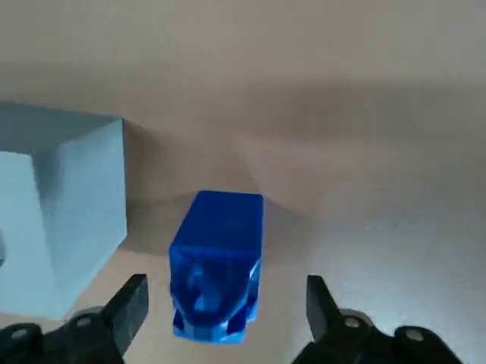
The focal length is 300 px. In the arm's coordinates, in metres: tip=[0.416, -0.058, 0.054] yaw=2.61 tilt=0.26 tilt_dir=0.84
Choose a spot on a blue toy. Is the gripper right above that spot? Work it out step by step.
Blue toy: pixel (216, 262)
Where the gripper would land: (228, 281)
Offset right in the picture: about -0.004 m
Offset up in the picture: about 0.022 m
Picture right, in the arm's axes = (cos(yaw), sin(yaw)) = (cos(2.61), sin(2.61)) = (-0.862, 0.507)
Picture up, in the arm's axes = (-sin(yaw), cos(yaw)) = (-0.507, -0.862)
Move = offset right * picture right + offset up * picture up = -0.004 * (-0.862, 0.507) + 0.022 * (-0.507, -0.862) = (-0.008, -0.021) m
Goal = tip + move = (0.416, -0.058) + (-0.008, -0.021) = (0.408, -0.079) m
Distance to move = sqrt((-0.008)^2 + (-0.021)^2) = 0.022 m
Lined up (within 0.02 m)? 0.022 >= 0.02, so no
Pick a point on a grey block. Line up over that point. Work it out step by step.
Grey block: pixel (57, 212)
Where the gripper would land: (228, 281)
Offset right in the picture: about -0.077 m
Offset up in the picture: about 0.045 m
Picture right, in the arm's axes = (cos(yaw), sin(yaw)) = (cos(2.61), sin(2.61)) = (-0.862, 0.507)
Picture up, in the arm's axes = (-sin(yaw), cos(yaw)) = (-0.507, -0.862)
Move = offset right * picture right + offset up * picture up = -0.077 * (-0.862, 0.507) + 0.045 * (-0.507, -0.862) = (0.044, -0.078) m
Goal = tip + move = (0.416, -0.058) + (0.044, -0.078) = (0.460, -0.136) m
Distance to move = sqrt(0.044^2 + (-0.078)^2) = 0.090 m
Already lined up (within 0.02 m)? 0.090 >= 0.02, so no
